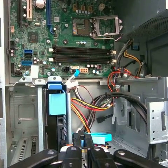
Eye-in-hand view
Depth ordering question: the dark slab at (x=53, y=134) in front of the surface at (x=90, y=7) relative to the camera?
Yep

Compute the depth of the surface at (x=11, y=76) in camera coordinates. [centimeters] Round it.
28cm

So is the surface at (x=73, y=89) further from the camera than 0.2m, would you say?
Yep

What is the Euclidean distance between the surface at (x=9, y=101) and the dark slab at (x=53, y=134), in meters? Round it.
0.17m

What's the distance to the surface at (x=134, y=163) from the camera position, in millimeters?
94mm

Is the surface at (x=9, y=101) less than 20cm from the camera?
Nope

